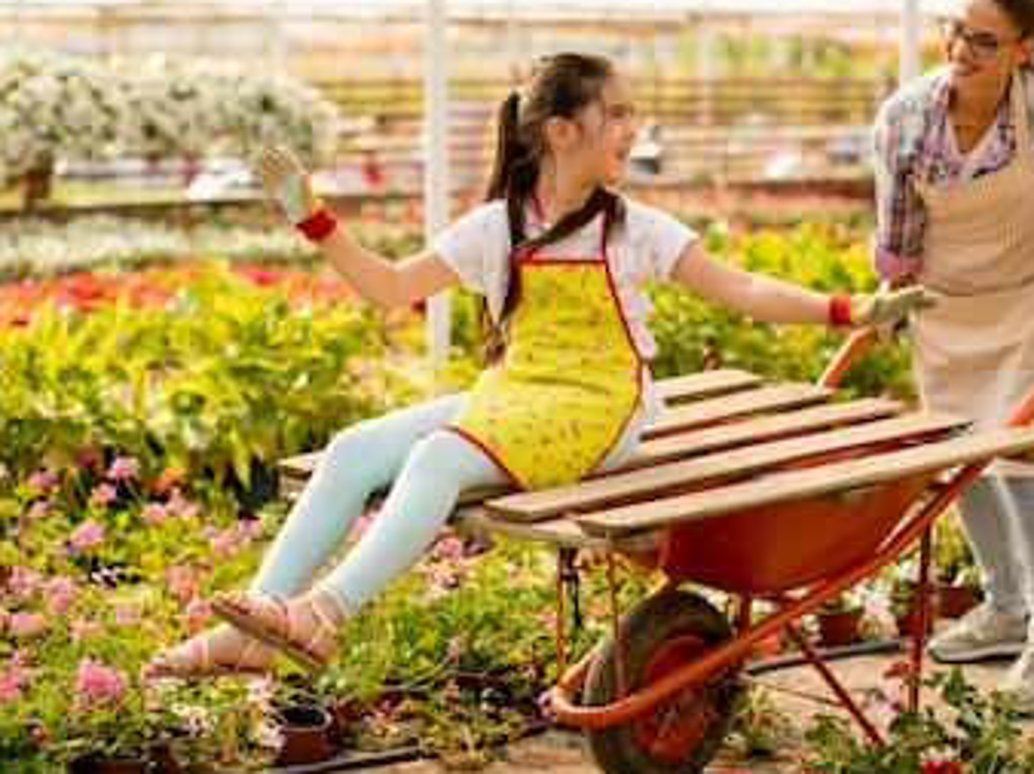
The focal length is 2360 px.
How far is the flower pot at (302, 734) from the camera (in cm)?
436.7
